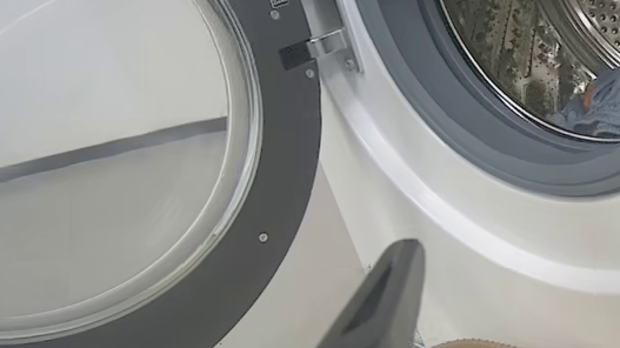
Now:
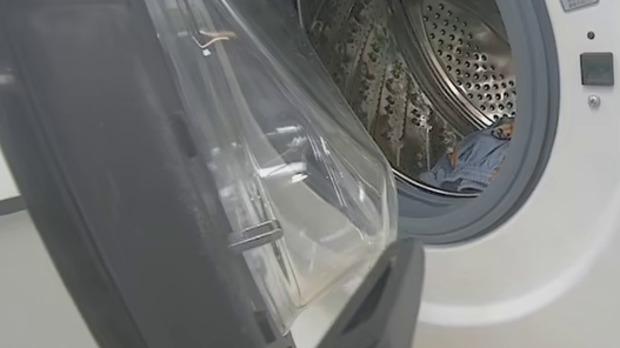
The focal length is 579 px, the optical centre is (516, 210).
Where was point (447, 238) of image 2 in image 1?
[585, 190]
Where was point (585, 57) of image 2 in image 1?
out of view
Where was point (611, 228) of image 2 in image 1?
out of view
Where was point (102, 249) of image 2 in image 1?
moved
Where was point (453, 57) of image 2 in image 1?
out of view
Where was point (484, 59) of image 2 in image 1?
out of view
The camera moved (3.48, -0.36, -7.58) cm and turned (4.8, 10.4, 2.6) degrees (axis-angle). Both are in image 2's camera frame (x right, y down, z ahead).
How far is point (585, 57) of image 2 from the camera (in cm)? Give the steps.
Match in image 1: out of view, so can't triangulate
Estimated depth: about 37.7 cm
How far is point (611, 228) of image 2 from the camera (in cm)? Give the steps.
Match in image 1: out of view, so can't triangulate
Estimated depth: about 41.1 cm
